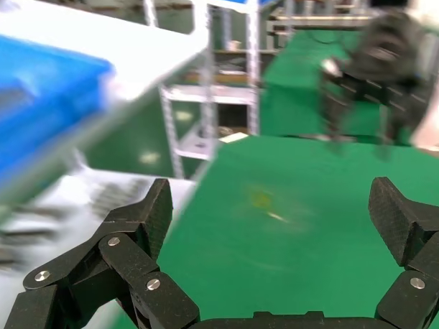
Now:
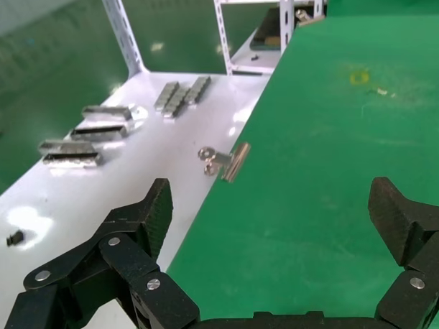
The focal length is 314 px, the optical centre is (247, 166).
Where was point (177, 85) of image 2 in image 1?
[109, 186]
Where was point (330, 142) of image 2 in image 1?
[223, 265]
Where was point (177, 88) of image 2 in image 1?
[108, 190]
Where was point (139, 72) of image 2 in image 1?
[79, 169]
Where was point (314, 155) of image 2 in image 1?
[208, 278]
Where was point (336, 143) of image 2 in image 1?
[228, 266]
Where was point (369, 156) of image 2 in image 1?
[252, 281]
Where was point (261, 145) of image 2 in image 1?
[166, 267]
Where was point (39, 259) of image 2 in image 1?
out of view
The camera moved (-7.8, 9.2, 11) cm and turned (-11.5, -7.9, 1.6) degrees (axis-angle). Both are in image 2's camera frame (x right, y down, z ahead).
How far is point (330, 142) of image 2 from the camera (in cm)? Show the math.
Same point in image 1: (223, 265)
Lens distortion: small
Without the rotation = (223, 265) rotated by (11.5, 7.9, -1.6) degrees = (268, 199)
Disparity in x = 268 - 330 = -62 px
Pixels from centre = 268 - 247 = 21 px
Depth = (focal length * move right - pixels from centre * move ahead) / disparity = (314 * (-7.8) - 21 * 11) / (-62) = (-2449.2 - 231) / (-62) = -2680.2 / (-62) = 43.2 cm
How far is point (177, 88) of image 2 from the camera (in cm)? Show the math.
Same point in image 1: (108, 190)
Lens distortion: small
Without the rotation = (108, 190) rotated by (11.5, 7.9, -1.6) degrees = (157, 130)
Disparity in y = 130 - 88 = 42 px
Pixels from centre = 130 - 166 = -36 px
Depth = (focal length * move down - pixels from centre * move ahead) / disparity = (314 * 9.2 - (-36) * 11) / 42 = (2888.8 - (-396)) / 42 = 3284.8 / 42 = 78.2 cm
